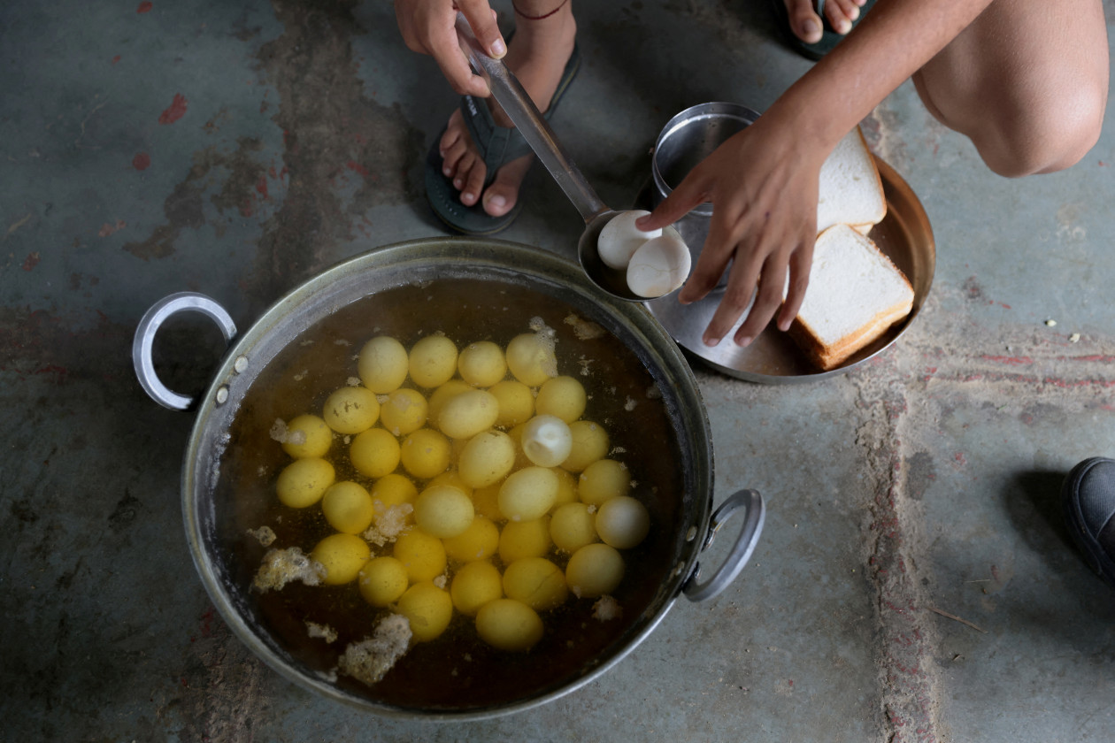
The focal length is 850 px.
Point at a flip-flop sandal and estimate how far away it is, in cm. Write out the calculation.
Pixel: (494, 158)
Endpoints: (442, 220), (574, 45)
Size in pixels = sqrt((574 - 442)^2 + (220 - 45)^2) = 219 px
Physical size: about 21.5 cm
Distance = focal length * physical size / size in pixels = 850 * 21.5 / 219 = 83.4 cm
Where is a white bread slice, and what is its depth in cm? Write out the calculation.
Pixel: (849, 297)
Endpoints: (822, 368), (870, 240)
Size in pixels = sqrt((870 - 822)^2 + (368 - 240)^2) = 137 px
Physical size: about 12.4 cm
Distance = focal length * physical size / size in pixels = 850 * 12.4 / 137 = 76.9 cm
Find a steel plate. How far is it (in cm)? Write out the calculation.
Pixel: (776, 343)
Endpoints: (703, 361), (932, 236)
Size in pixels = sqrt((932 - 703)^2 + (361 - 236)^2) = 261 px
Physical size: about 25.1 cm
Distance = focal length * physical size / size in pixels = 850 * 25.1 / 261 = 81.7 cm
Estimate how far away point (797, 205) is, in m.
0.57
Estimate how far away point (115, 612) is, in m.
0.73
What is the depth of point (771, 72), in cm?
92.2
